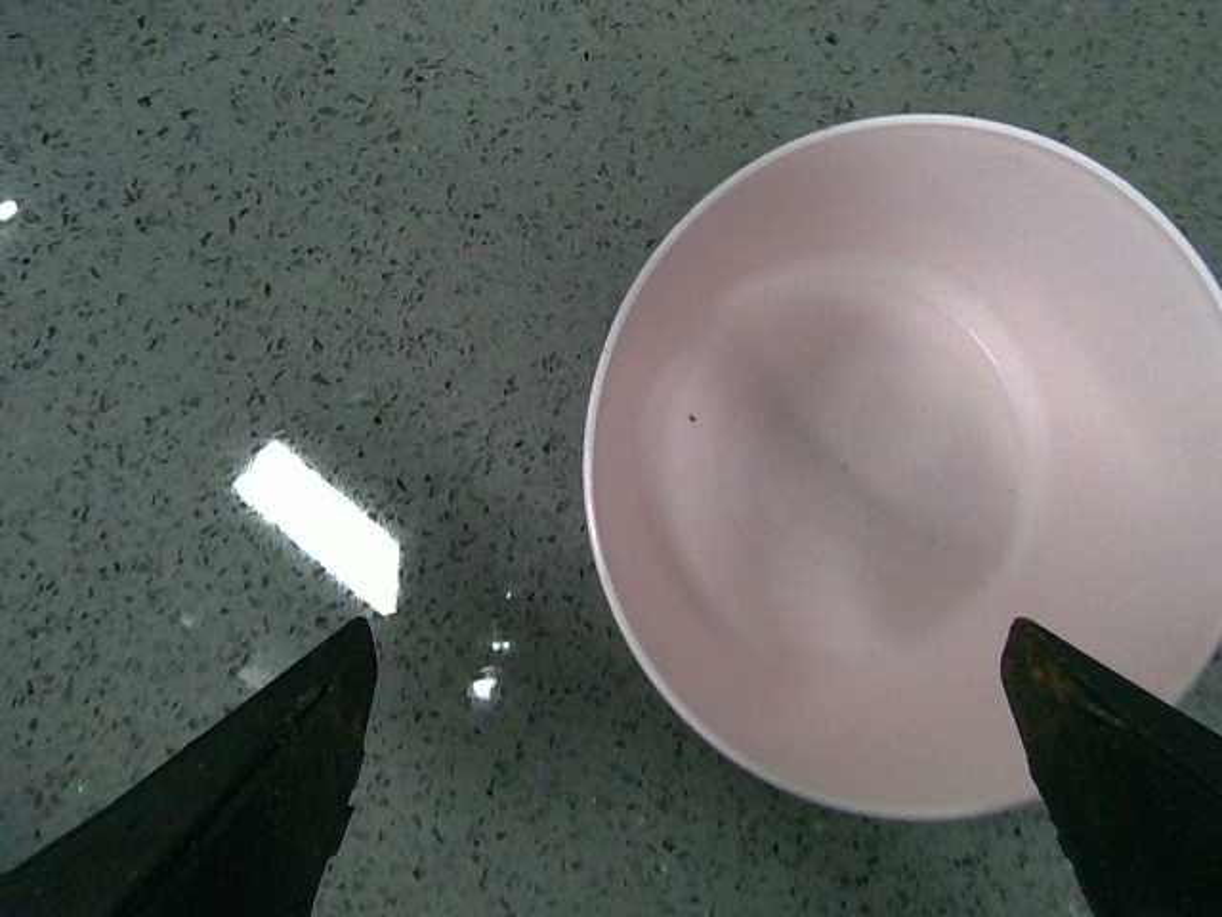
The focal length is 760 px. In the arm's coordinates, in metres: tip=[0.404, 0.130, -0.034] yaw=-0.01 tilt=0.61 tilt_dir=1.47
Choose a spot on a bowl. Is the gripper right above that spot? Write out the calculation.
Bowl: at (905, 402)
Spot straight below the gripper: (650, 617)
Error right in the image ~ 0.064 m
Error up in the image ~ 0.044 m
Image right, in the arm's axes = (cos(yaw), sin(yaw)) = (cos(-0.01), sin(-0.01)) = (1.000, -0.010)
Image up, in the arm's axes = (-sin(yaw), cos(yaw)) = (0.010, 1.000)
Move = error right * image right + error up * image up = 0.064 * (1.000, -0.010) + 0.044 * (0.010, 1.000) = (0.064, 0.043) m
New position = tip + move = (0.404, 0.130) + (0.064, 0.043) = (0.468, 0.173) m
Distance to move = sqrt(0.064**2 + 0.043**2) = 0.077 m
Lined up (within 0.02 m)? 0.077 >= 0.02, so no
